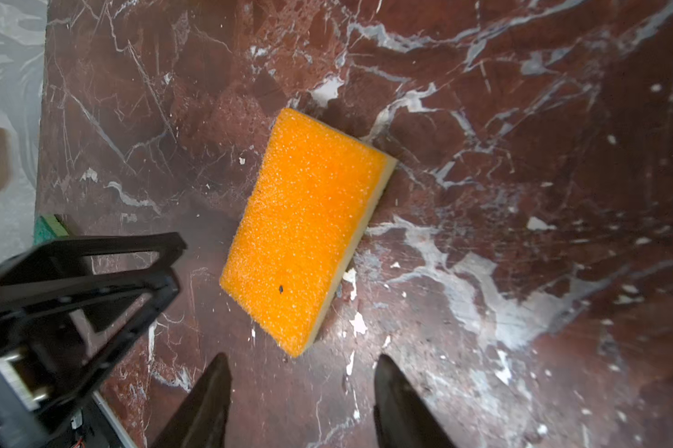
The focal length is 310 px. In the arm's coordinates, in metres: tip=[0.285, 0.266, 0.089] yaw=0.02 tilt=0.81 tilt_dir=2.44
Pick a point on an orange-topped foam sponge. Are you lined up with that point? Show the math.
Orange-topped foam sponge: pixel (323, 176)
Going straight down, the gripper lands at: (391, 300)
Error right in the image ≈ -0.028 m
Error up in the image ≈ 0.061 m
Image right, in the arm's axes = (cos(yaw), sin(yaw)) = (cos(0.02), sin(0.02)) = (1.000, 0.020)
Image up, in the arm's axes = (-sin(yaw), cos(yaw)) = (-0.020, 1.000)
Move = error right × image right + error up × image up = -0.028 × (1.000, 0.020) + 0.061 × (-0.020, 1.000) = (-0.029, 0.060) m
Target = tip + move = (0.285, 0.266) + (-0.029, 0.060) = (0.256, 0.326) m
Distance to move = √((-0.029)² + 0.060²) = 0.067 m
Lined up (within 0.02 m)? 0.067 ≥ 0.02, so no
